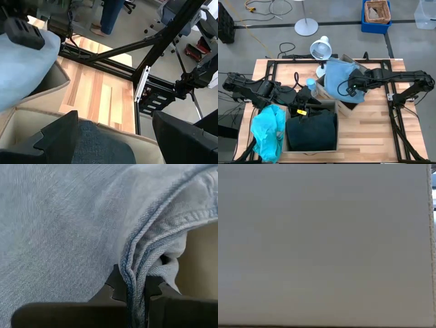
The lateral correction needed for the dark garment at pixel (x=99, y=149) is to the left.
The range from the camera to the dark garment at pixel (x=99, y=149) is 0.249 metres.
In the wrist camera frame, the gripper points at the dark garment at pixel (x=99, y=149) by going down.
